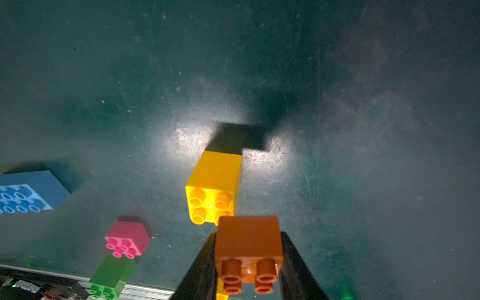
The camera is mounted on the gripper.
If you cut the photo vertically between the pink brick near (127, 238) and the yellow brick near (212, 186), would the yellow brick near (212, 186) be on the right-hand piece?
yes
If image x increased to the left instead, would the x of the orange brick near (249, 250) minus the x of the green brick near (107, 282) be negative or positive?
negative
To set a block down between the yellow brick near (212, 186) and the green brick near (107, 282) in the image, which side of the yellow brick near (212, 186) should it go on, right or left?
left
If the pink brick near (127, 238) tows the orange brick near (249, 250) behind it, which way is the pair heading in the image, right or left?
left
